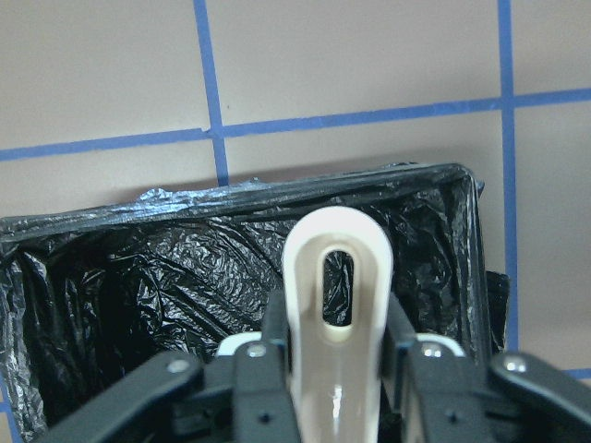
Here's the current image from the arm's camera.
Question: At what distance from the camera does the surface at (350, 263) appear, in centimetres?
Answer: 35.1 cm

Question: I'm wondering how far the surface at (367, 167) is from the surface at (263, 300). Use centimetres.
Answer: 14.0 cm

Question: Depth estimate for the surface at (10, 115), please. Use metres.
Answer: 0.365 m

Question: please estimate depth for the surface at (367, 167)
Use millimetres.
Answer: 352 mm

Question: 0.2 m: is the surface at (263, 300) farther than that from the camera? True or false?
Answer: True

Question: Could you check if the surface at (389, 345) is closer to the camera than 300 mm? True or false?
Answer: True

